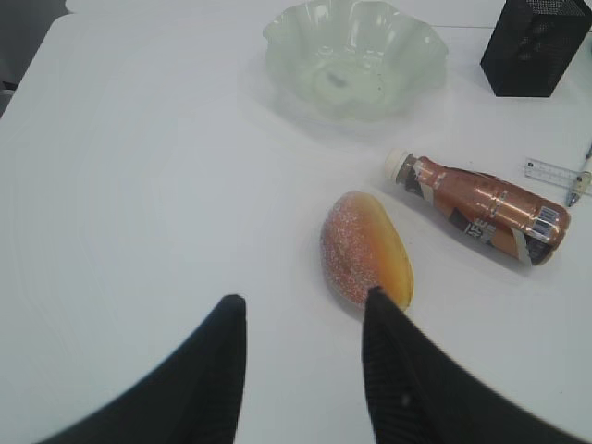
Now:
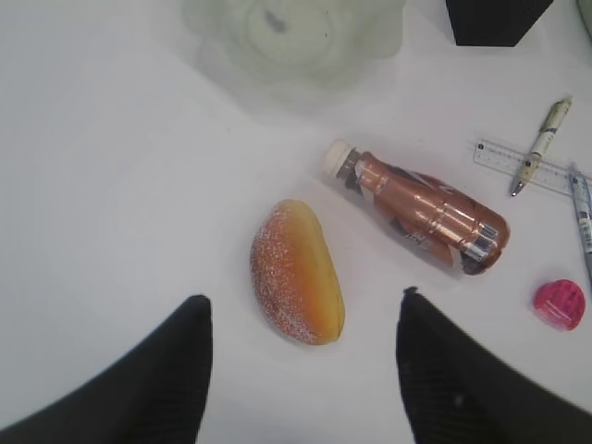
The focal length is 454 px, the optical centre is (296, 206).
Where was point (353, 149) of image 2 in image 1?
[410, 155]
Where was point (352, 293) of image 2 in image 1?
[419, 283]
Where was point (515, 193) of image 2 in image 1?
[572, 204]
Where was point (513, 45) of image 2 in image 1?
[548, 96]
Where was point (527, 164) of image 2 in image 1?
[579, 179]
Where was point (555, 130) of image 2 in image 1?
out of view
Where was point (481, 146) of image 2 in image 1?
[531, 164]
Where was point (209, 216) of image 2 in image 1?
[281, 215]
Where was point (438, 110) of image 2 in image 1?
[486, 141]
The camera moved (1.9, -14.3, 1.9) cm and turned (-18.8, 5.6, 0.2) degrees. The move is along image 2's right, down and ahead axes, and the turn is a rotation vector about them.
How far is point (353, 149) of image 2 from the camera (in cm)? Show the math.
Match in image 1: (410, 155)
Lens distortion: small
Without the rotation = (410, 155) rotated by (18.8, -5.6, -0.2) degrees = (372, -5)
Parallax in y = -5 - 149 = -154 px
Pixels from centre = -5 - 206 = -211 px
Depth = (focal length × move down - pixels from centre × move ahead) / parallax = (454 × (-14.3) - (-211) × 1.9) / (-154) = (-6492.2 - (-400.9)) / (-154) = -6091.3 / (-154) = 39.6 cm
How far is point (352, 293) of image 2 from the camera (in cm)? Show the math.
Match in image 1: (419, 283)
Lens distortion: small
Without the rotation = (419, 283) rotated by (18.8, -5.6, -0.2) degrees = (372, 132)
Parallax in y = 132 - 293 = -161 px
Pixels from centre = 132 - 206 = -74 px
Depth = (focal length × move down - pixels from centre × move ahead) / parallax = (454 × (-14.3) - (-74) × 1.9) / (-161) = (-6492.2 - (-140.6)) / (-161) = -6351.6 / (-161) = 39.5 cm
